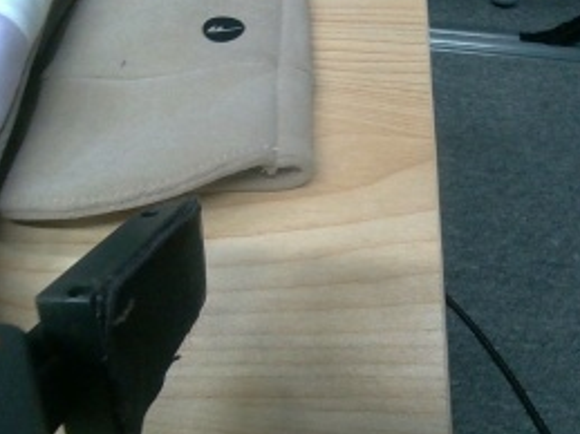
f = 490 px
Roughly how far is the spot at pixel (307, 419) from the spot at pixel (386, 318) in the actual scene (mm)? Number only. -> 30
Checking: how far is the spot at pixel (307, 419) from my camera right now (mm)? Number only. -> 105
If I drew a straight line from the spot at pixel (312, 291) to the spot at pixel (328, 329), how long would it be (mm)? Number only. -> 11
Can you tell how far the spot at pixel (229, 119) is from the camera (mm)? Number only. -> 151
